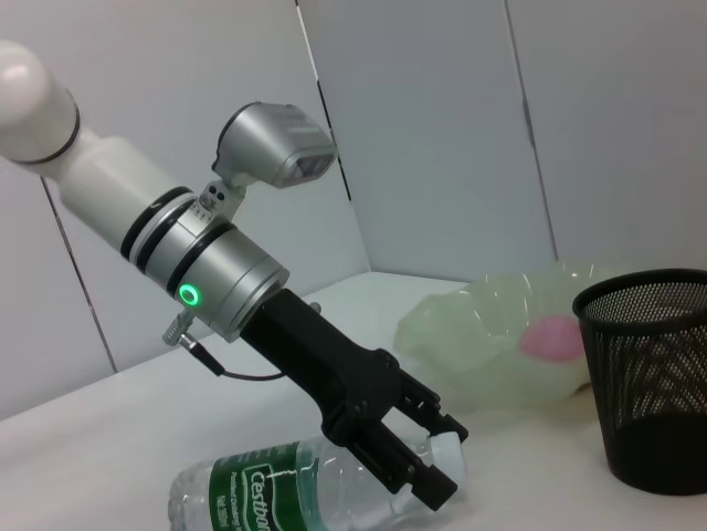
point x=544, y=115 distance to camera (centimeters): 66
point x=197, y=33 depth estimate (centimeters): 90
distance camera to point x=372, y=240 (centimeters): 102
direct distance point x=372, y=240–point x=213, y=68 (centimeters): 33
